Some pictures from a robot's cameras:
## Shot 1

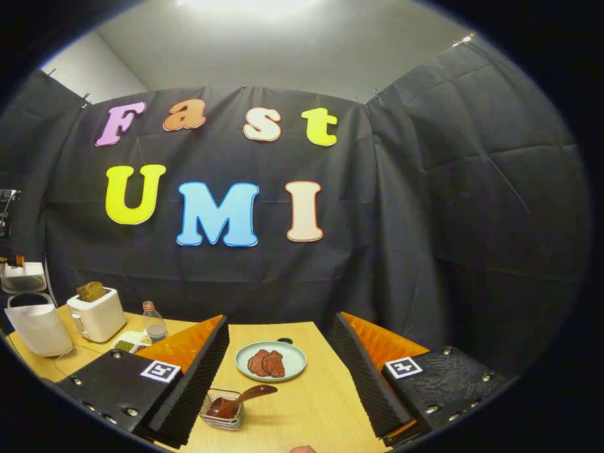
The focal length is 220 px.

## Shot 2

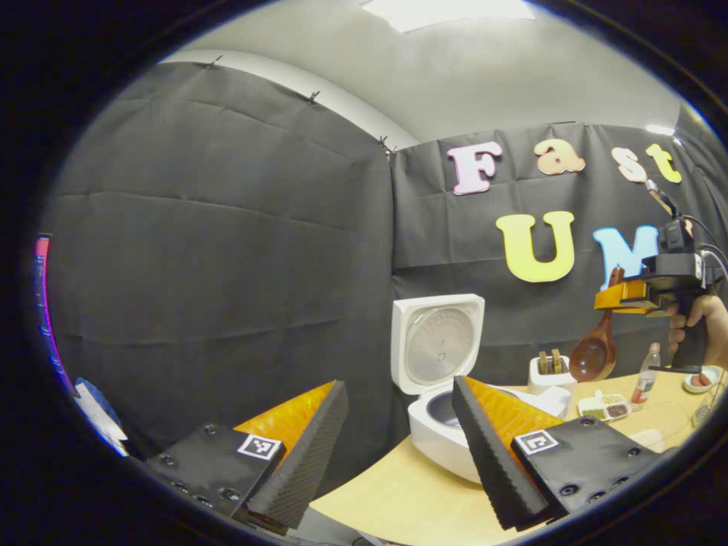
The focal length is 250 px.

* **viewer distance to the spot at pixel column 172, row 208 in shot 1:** 31.1 in
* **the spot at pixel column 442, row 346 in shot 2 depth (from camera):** 20.8 in
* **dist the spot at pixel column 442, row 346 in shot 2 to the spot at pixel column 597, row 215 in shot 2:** 35.8 in
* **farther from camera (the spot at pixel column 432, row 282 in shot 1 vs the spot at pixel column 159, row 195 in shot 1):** The spot at pixel column 159, row 195 in shot 1
